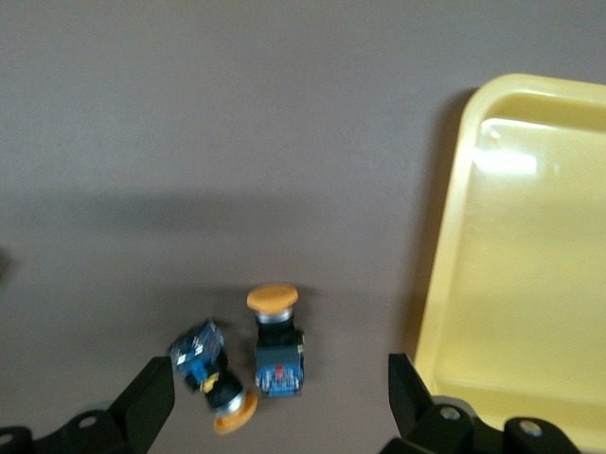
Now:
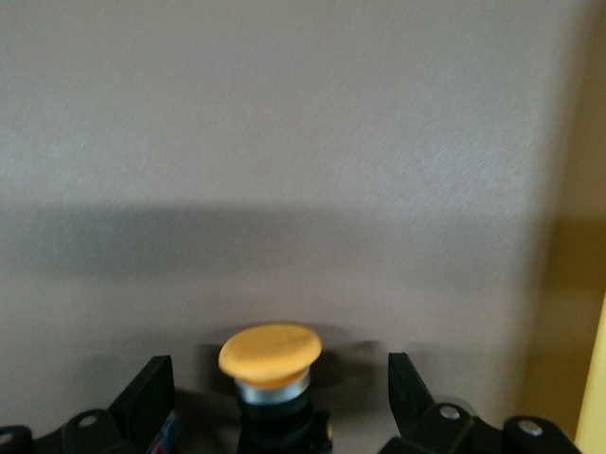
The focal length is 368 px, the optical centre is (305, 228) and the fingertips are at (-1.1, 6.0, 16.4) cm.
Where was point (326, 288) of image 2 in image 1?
[297, 254]
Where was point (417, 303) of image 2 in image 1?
[349, 267]
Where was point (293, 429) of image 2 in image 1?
[284, 335]
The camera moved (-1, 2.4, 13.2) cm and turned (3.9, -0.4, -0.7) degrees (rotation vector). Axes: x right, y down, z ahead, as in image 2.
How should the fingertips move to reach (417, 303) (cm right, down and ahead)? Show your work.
Same point in image 1: (349, 267)
Lens distortion: small
Corrected for the turn = (349, 267) rotated by (-3.9, 0.4, 0.7) degrees = (351, 293)
Shift in x = 351 − 417 = -66 px
Pixels from centre = 351 − 305 = 46 px
Depth = (focal length × move right − pixels from centre × move ahead) ÷ shift = (368 × (-1) − 46 × 13.2) ÷ (-66) = (-368 − 607.2) ÷ (-66) = -975.2 ÷ (-66) = 14.8 cm
Right of the camera = (x − centre x) × depth ÷ focal length = (417 − 305) × 14.8 ÷ 368 = 4.5 cm
Down from the camera = (y − centre y) × depth ÷ focal length = (303 − 228) × 14.8 ÷ 368 = 3.0 cm
From the fingertips = (right, down, depth) − fingertips = (4.5, 3.0, 14.8) − (-1.1, 6.0, 16.4) = (5.6, -3.0, -1.6) cm
Would closing now pinch that exact spot? no
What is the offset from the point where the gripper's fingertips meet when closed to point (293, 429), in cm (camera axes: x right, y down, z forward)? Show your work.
Same point in image 1: (284, 335)
Lens distortion: small
Corrected for the turn = (284, 335) rotated by (-3.9, 0.4, 0.7) degrees = (285, 362)
Shift in y = 362 − 429 = -67 px
Pixels from centre = 362 − 228 = 134 px
Depth = (focal length × move down − pixels from centre × move ahead) ÷ shift = (368 × 2.4 − 134 × 13.2) ÷ (-67) = (883.2 − 1768.8) ÷ (-67) = -885.6 ÷ (-67) = 13.2 cm
Right of the camera = (x − centre x) × depth ÷ focal length = (293 − 305) × 13.2 ÷ 368 = -0.4 cm
Down from the camera = (y − centre y) × depth ÷ focal length = (429 − 228) × 13.2 ÷ 368 = 7.2 cm
From the fingertips = (right, down, depth) − fingertips = (-0.4, 7.2, 13.2) − (-1.1, 6.0, 16.4) = (0.7, 1.2, -3.2) cm
Would closing now pinch that exact spot? maybe
